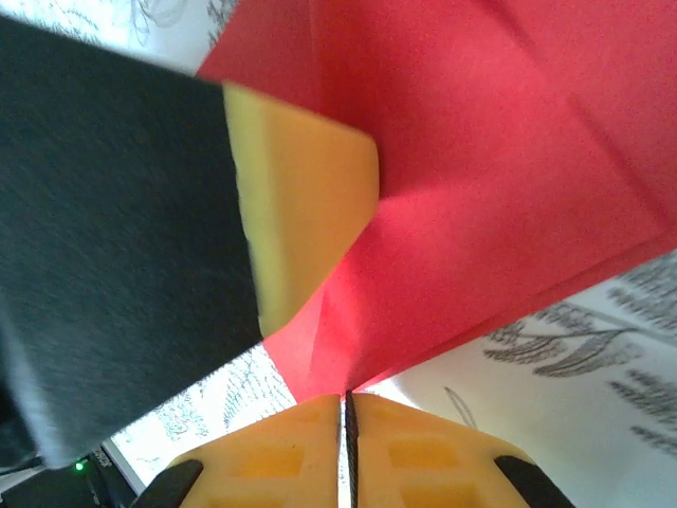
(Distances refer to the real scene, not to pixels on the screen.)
**dist the point at column 55, row 24 to the point at column 121, row 453?**
292 mm

**Is it the case that the point at column 121, row 453 is closer to the camera than the point at column 461, row 449?**
no

**is the point at column 55, row 24 further away than 96 mm from cam**
yes

**Of the two, the point at column 321, row 296 and the point at column 565, row 457, which is closest to the camera?**
the point at column 565, row 457

